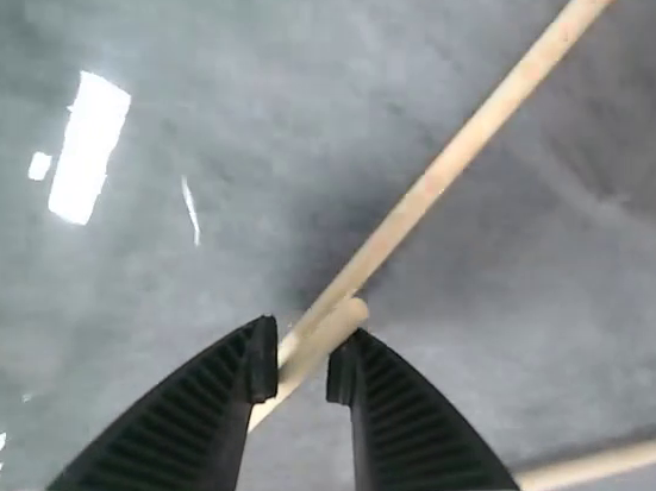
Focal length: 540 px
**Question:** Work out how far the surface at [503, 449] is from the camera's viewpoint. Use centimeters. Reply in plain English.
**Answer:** From where the picture was taken, the surface at [503, 449] is about 15.6 cm away.

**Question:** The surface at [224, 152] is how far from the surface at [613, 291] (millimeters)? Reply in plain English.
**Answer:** The surface at [613, 291] and the surface at [224, 152] sit about 102 mm from each other.

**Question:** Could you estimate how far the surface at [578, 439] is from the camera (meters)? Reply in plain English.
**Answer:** The surface at [578, 439] is at a depth of 0.155 m.

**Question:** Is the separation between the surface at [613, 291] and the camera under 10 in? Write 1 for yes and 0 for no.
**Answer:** 1

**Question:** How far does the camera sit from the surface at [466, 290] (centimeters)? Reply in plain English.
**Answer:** The surface at [466, 290] sits 13.6 cm from the camera.

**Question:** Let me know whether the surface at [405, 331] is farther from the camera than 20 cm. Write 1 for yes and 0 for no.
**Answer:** 0

